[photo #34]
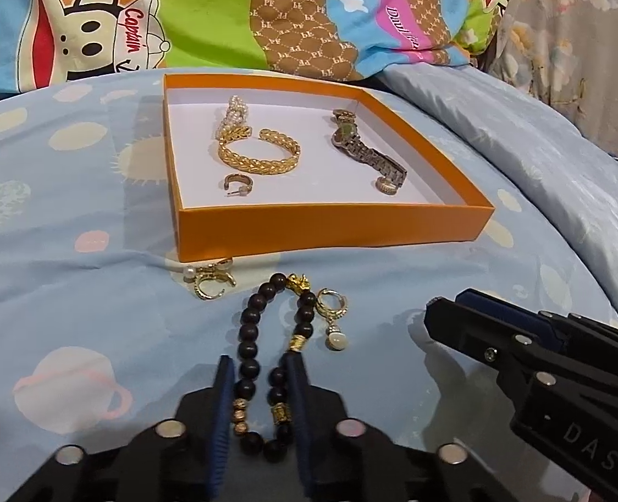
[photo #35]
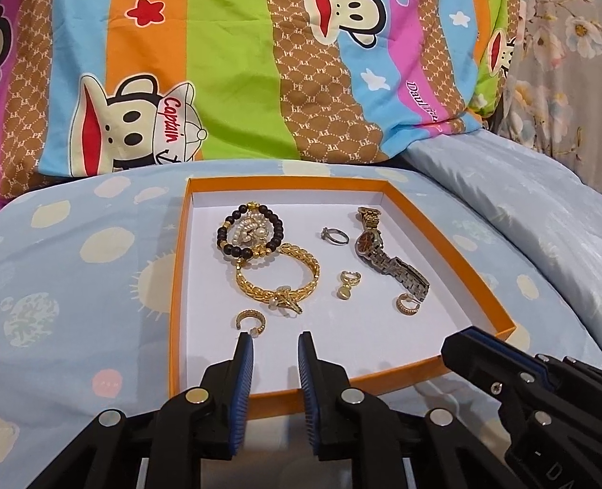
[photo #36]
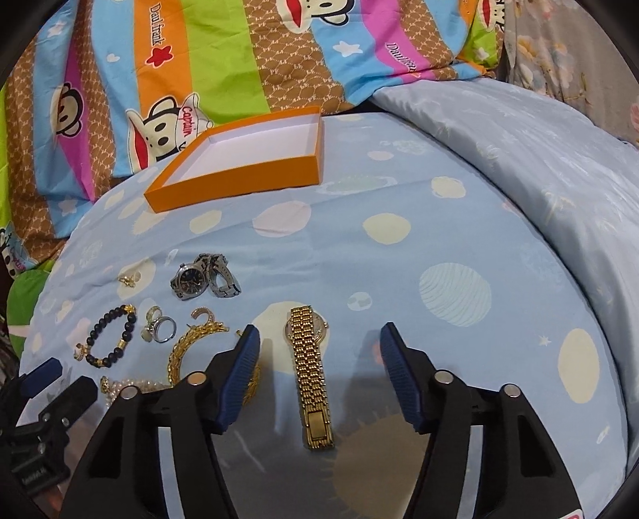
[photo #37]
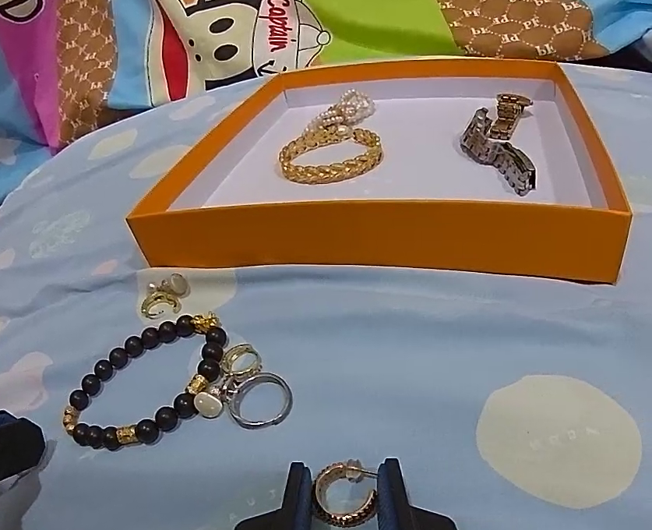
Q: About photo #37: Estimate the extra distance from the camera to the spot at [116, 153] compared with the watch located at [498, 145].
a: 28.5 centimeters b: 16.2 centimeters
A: b: 16.2 centimeters
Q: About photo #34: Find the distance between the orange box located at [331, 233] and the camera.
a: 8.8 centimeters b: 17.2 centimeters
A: b: 17.2 centimeters
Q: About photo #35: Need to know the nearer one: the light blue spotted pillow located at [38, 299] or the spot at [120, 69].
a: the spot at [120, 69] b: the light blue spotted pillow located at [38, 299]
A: b: the light blue spotted pillow located at [38, 299]
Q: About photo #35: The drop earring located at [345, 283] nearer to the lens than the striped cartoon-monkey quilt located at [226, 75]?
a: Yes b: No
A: a: Yes
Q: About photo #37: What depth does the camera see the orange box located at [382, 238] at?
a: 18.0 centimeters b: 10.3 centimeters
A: a: 18.0 centimeters
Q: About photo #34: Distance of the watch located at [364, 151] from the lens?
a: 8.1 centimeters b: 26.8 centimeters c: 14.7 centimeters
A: b: 26.8 centimeters
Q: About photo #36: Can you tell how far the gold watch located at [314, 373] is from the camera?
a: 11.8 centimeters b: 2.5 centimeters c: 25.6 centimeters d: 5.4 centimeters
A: a: 11.8 centimeters
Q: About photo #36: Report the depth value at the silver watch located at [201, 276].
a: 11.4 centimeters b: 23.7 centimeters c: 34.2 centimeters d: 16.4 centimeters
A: d: 16.4 centimeters
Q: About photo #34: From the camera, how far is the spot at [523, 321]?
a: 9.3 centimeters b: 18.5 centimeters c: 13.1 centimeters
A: c: 13.1 centimeters
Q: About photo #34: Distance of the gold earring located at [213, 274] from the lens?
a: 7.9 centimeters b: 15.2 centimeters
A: b: 15.2 centimeters
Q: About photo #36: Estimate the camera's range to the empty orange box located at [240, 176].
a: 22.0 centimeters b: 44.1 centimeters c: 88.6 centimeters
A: a: 22.0 centimeters
